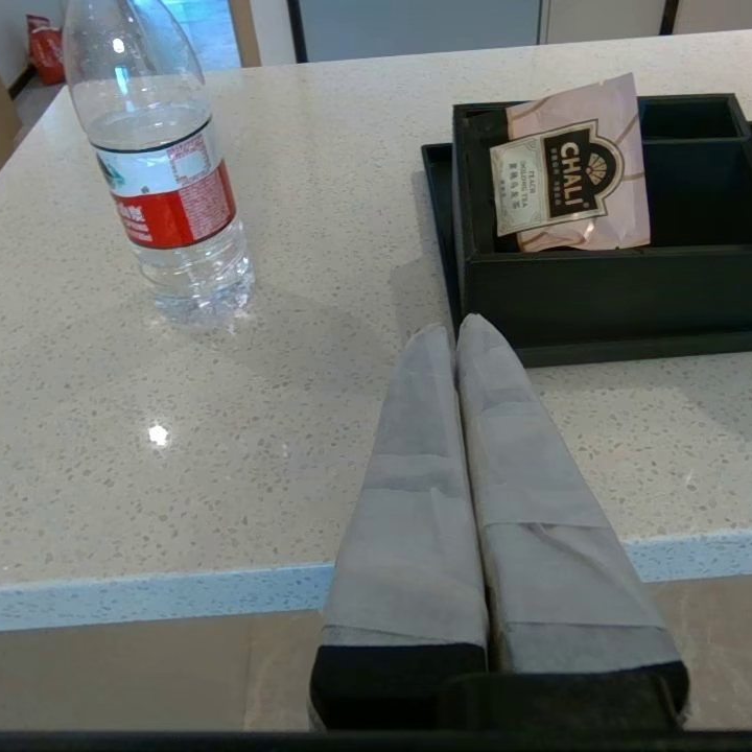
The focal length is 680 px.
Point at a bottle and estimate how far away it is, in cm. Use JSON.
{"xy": [132, 64], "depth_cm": 28.9}
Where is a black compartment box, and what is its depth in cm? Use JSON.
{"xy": [698, 283], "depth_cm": 34.0}
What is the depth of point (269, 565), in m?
0.295
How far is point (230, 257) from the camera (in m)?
0.376
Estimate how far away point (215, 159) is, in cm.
34.2
